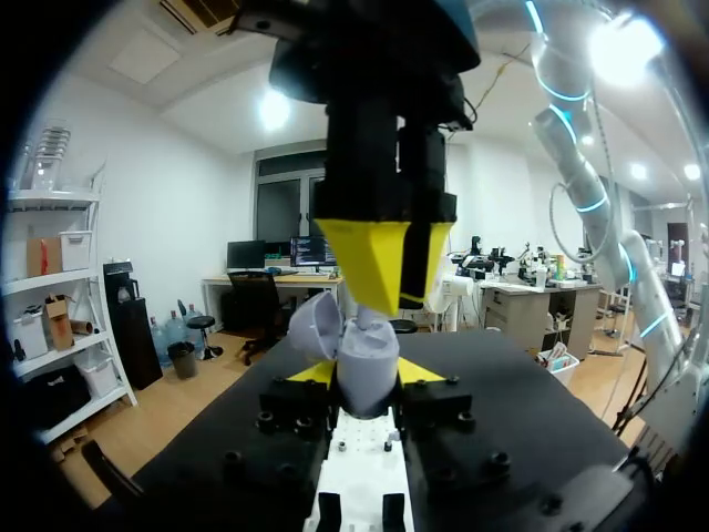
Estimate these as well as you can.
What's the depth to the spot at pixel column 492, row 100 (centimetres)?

Approx. 157.3 centimetres

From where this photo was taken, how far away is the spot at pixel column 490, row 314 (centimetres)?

Approx. 155.5 centimetres

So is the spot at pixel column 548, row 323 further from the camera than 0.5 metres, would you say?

Yep

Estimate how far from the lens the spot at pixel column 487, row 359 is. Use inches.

Approx. 18.7 inches

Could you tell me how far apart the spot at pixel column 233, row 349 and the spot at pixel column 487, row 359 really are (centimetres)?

Approx. 238.5 centimetres

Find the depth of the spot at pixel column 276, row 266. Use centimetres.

Approx. 282.6 centimetres

